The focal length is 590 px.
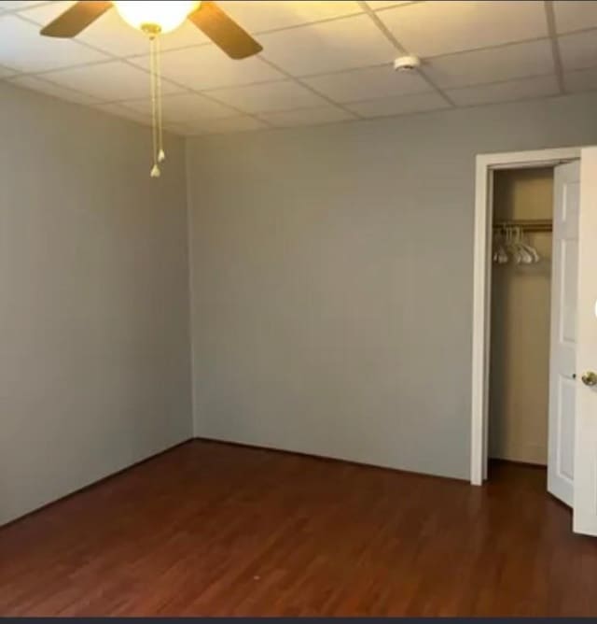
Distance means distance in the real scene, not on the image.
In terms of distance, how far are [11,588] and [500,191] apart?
3.93m

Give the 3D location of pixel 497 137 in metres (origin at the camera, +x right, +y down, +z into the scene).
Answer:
(1.30, -1.14, 3.87)

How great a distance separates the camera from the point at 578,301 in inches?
130

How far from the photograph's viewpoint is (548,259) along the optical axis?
4.26 m

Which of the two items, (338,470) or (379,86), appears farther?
(338,470)

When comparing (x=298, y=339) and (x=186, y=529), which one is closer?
(x=186, y=529)

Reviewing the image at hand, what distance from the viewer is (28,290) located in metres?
3.54

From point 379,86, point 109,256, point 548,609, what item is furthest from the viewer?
point 109,256

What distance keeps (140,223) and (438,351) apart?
2369 millimetres

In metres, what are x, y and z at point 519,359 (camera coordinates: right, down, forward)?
(1.66, 0.35, 4.45)

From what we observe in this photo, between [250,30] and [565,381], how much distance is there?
9.03 feet

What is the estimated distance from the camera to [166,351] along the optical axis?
15.6 ft

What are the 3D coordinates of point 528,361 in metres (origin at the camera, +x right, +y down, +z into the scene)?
(1.71, 0.37, 4.41)

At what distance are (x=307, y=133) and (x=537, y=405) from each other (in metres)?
2.67

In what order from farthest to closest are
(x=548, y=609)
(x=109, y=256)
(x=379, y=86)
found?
(x=109, y=256)
(x=379, y=86)
(x=548, y=609)

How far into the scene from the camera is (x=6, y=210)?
133 inches

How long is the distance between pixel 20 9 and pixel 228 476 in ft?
10.3

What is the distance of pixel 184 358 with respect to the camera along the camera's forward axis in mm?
4980

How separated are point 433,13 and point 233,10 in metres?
0.80

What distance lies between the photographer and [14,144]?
3410mm

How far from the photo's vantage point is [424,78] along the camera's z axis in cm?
324

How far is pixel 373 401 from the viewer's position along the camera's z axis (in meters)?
4.39

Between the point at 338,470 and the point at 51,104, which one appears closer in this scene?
the point at 51,104
